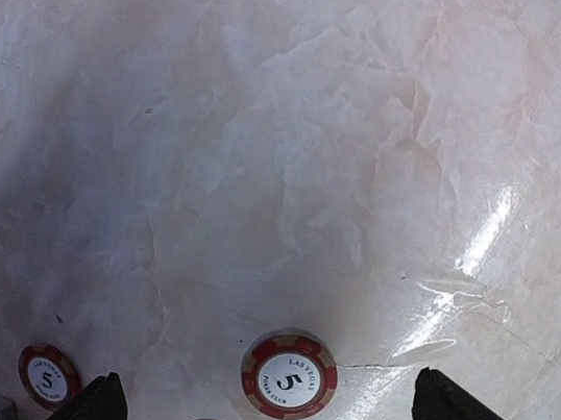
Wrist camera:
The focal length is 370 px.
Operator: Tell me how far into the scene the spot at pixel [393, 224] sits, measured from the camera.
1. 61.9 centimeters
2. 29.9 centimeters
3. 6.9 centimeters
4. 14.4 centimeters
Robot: 4
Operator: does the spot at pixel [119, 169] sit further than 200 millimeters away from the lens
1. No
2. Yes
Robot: 1
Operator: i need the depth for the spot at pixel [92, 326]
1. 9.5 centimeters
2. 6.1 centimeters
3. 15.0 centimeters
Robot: 3
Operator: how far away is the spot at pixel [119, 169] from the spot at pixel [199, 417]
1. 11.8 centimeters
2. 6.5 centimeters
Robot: 1
